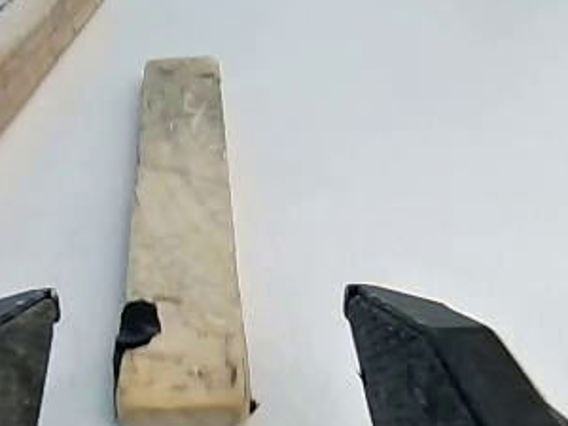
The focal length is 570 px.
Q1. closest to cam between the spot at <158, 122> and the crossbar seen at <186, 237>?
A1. The crossbar seen at <186, 237>.

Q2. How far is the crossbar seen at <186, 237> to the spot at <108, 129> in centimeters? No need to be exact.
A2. About 7 cm.

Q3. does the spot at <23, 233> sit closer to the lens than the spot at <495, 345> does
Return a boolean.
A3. False

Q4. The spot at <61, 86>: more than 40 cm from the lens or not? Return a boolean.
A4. False

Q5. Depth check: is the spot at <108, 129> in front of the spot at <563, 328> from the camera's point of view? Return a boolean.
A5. False

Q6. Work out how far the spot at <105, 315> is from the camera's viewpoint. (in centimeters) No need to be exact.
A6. About 13 cm.

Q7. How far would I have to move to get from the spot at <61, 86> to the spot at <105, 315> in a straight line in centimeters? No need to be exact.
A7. About 11 cm.

